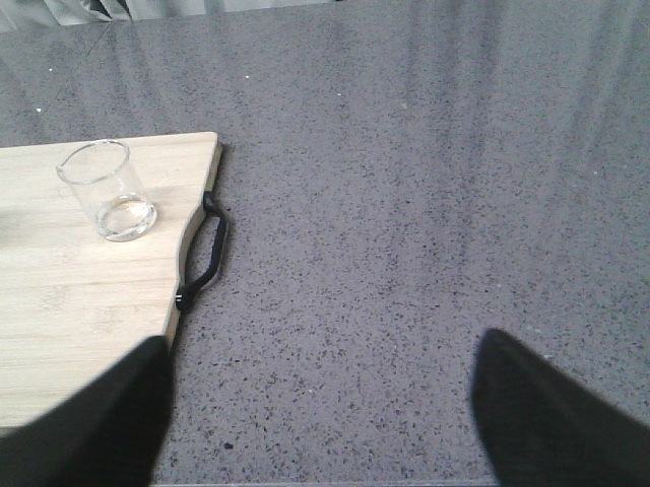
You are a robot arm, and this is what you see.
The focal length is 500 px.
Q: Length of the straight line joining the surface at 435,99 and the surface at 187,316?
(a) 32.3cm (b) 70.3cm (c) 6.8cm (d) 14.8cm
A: a
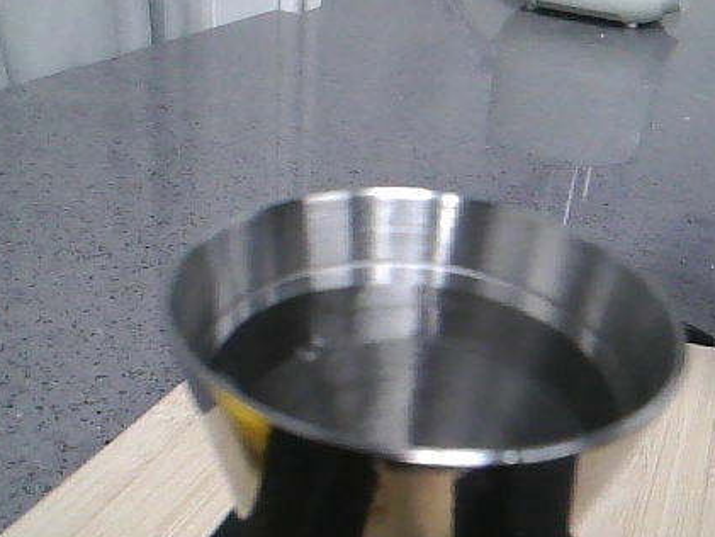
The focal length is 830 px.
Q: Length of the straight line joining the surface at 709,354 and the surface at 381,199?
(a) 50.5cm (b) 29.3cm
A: b
